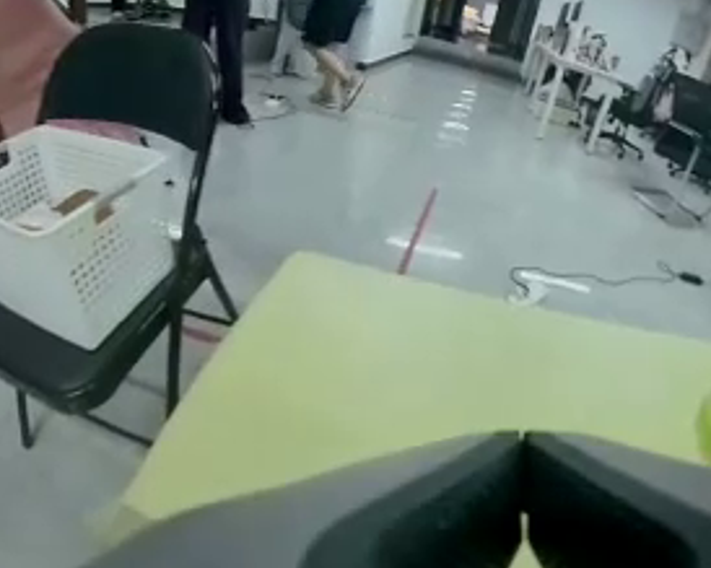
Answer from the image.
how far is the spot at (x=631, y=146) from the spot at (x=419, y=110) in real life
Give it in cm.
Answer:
Approximately 215.1 cm.
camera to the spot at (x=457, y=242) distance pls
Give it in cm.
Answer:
Approximately 161.5 cm.
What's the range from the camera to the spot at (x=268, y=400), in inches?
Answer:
Approximately 20.9 in.
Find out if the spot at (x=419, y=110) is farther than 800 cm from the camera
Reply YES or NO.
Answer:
NO.
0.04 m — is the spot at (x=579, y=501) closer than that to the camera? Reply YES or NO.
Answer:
NO.
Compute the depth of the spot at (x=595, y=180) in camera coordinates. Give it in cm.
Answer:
Approximately 236.2 cm.
